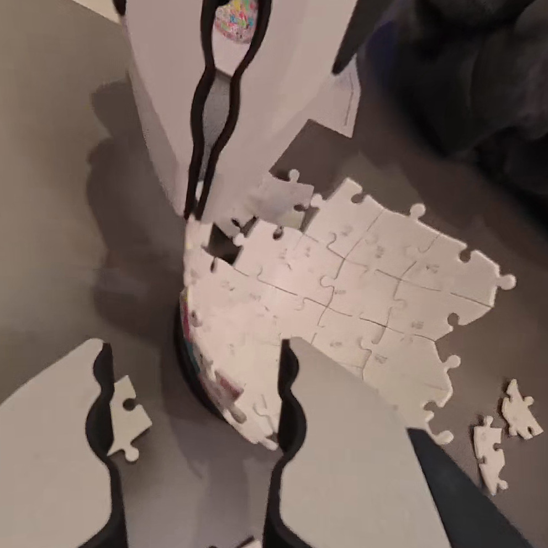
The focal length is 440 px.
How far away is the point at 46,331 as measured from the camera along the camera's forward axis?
0.17 metres

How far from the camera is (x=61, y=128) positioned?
0.680ft

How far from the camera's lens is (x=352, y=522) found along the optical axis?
6.7cm

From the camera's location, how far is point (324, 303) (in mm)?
232

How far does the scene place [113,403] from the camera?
0.17m
